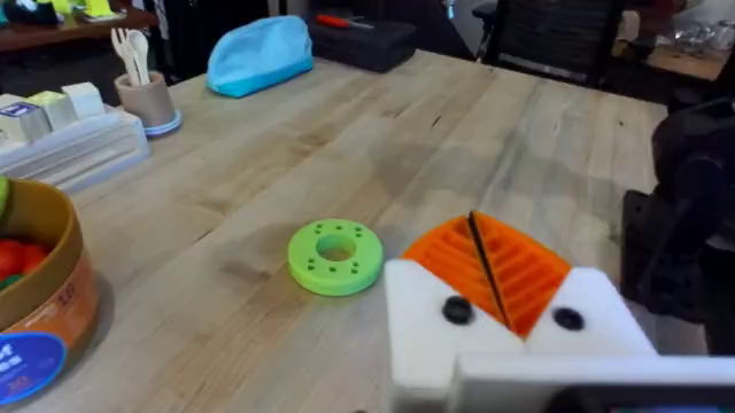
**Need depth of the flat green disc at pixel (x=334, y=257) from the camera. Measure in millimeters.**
400

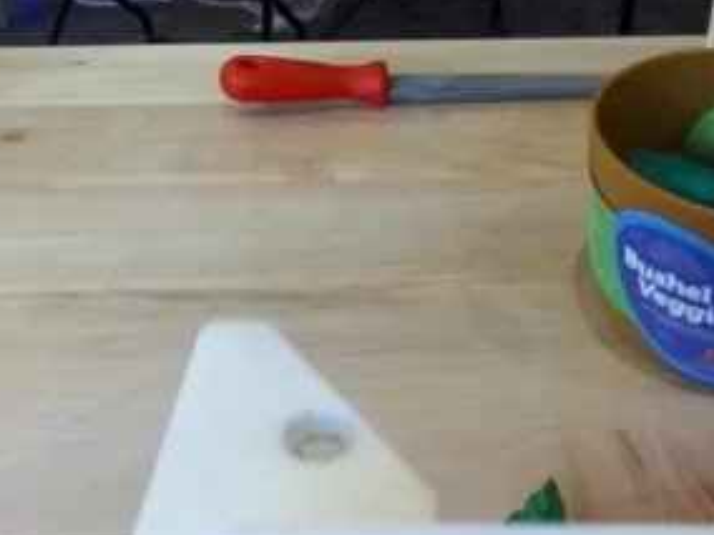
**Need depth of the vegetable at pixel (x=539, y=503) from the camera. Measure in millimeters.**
315

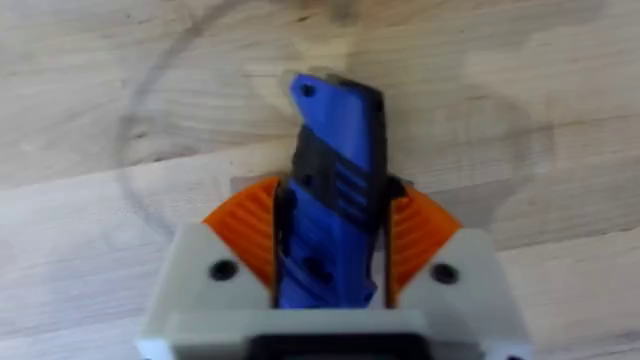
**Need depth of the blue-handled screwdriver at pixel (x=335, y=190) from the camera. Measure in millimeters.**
180

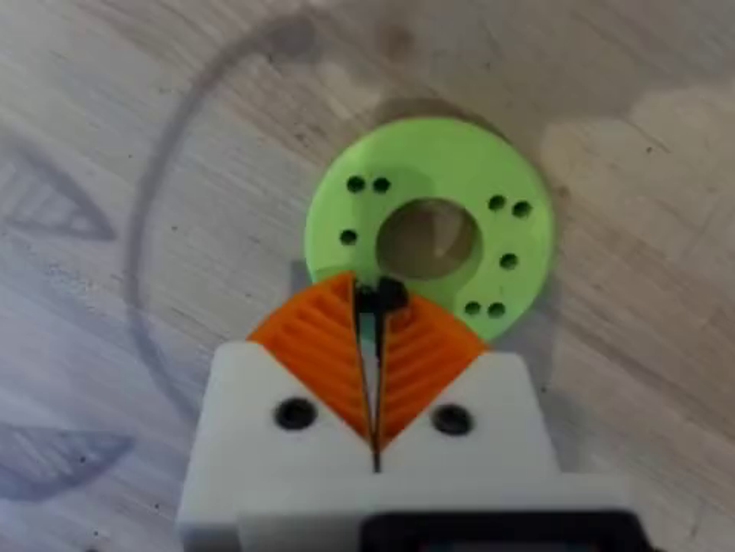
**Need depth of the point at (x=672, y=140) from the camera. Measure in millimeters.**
200

